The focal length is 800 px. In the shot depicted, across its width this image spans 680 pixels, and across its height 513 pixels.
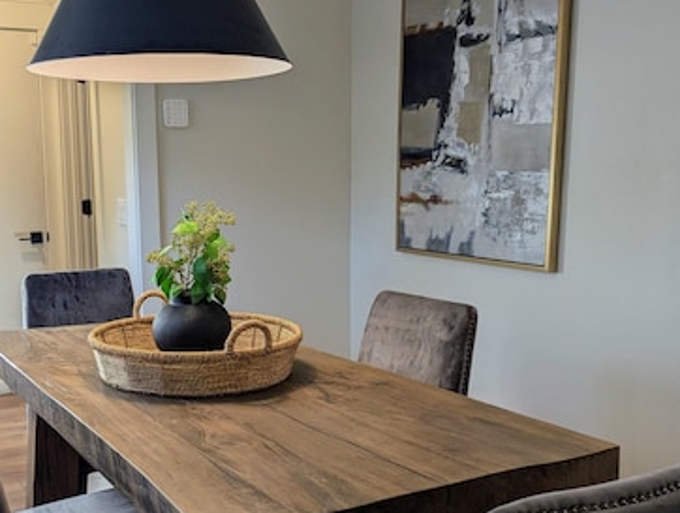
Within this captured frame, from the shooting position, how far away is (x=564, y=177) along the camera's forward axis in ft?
9.17

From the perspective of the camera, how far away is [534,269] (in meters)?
2.92

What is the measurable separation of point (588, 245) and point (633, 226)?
18cm

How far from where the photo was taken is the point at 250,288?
3636 millimetres

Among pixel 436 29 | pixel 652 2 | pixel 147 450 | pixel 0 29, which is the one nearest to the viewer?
pixel 147 450

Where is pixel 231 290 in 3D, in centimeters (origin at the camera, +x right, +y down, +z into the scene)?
(-49, 15, 359)

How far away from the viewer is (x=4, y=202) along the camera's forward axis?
4.38 metres

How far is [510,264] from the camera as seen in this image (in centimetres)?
301

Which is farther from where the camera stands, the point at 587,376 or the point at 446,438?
the point at 587,376

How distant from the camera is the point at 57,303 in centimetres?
267

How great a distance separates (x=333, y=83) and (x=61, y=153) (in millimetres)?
1685

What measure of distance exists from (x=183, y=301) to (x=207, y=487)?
680 millimetres

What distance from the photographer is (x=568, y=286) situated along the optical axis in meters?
2.83

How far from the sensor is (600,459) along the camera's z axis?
4.59 ft

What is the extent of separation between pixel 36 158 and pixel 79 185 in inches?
12.4

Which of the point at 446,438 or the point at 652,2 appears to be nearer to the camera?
the point at 446,438

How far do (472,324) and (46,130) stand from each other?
10.7 ft

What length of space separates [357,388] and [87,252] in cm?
311

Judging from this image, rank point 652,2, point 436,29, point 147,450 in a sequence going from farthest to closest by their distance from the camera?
point 436,29 > point 652,2 > point 147,450

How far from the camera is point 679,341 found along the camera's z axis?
248 cm

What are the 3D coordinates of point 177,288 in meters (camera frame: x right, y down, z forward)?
(-0.37, 0.07, 1.80)

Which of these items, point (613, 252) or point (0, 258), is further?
point (0, 258)

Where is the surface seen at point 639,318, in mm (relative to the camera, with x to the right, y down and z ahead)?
(917, 195, 2599)
